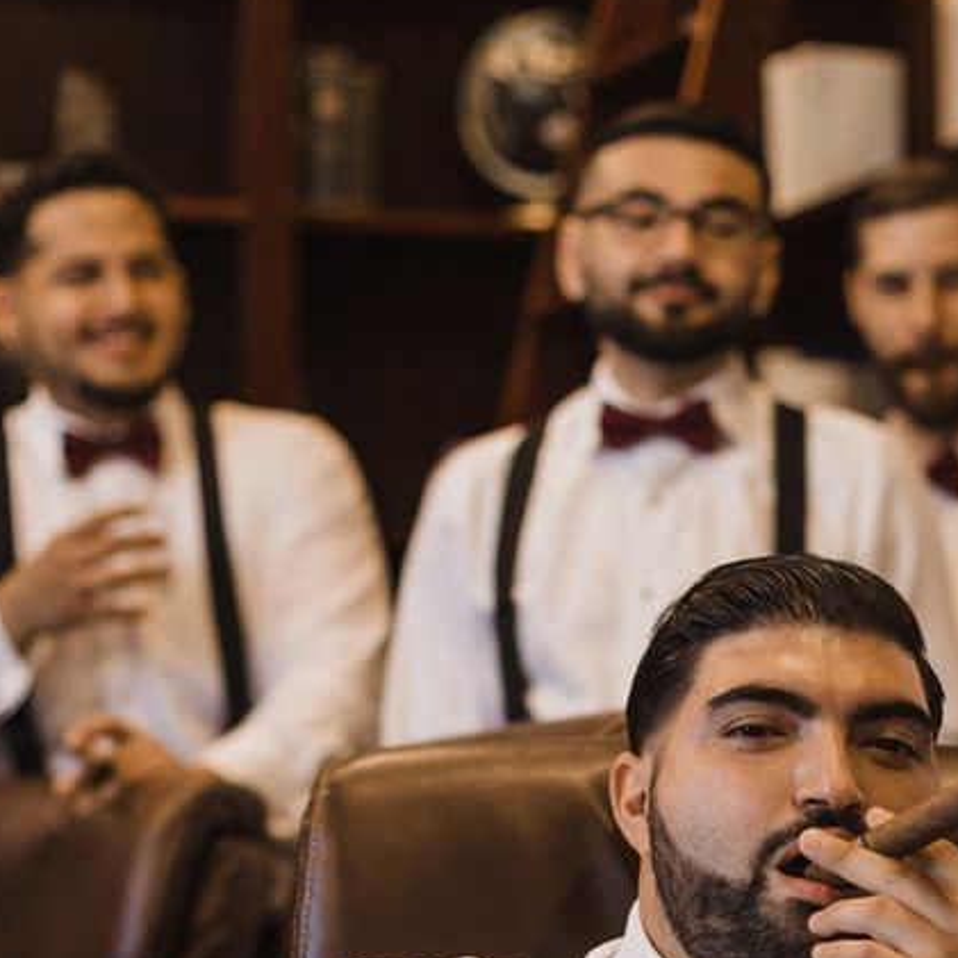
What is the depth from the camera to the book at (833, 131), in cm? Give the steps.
Edge pixels: (806, 44), (806, 211)
True span parallel to the image plane ≈ 22.9 cm
Span in pixels = 211 − 44 = 167 px
Focal length ≈ 3170 px
Distance from the camera = focal length × true span / span in pixels = 3170 × 22.9 / 167 = 434.7 cm
